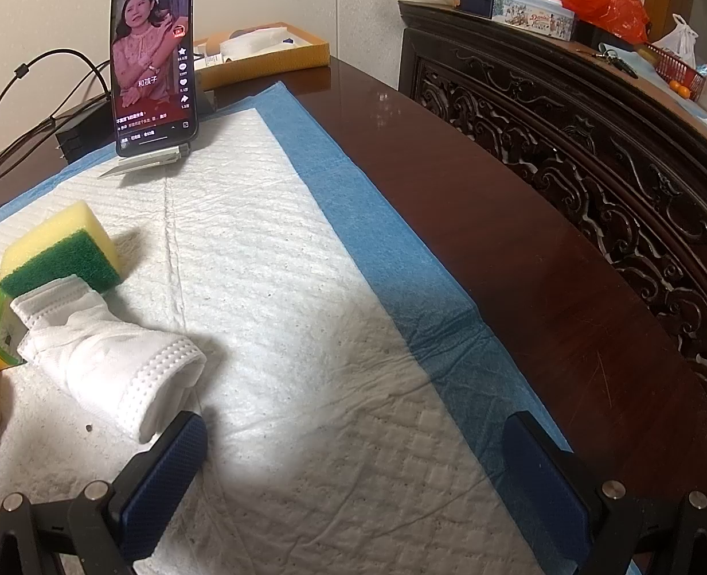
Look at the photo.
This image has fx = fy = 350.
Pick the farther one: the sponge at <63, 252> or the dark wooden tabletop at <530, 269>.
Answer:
The dark wooden tabletop.
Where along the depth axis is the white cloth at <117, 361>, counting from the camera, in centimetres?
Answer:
9.2 cm.
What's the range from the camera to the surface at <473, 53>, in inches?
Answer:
18.6 in.
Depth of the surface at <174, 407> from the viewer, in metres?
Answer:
0.102 m.
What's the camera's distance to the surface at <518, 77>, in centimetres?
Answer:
41.3 cm.
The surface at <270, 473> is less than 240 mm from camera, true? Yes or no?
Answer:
Yes.
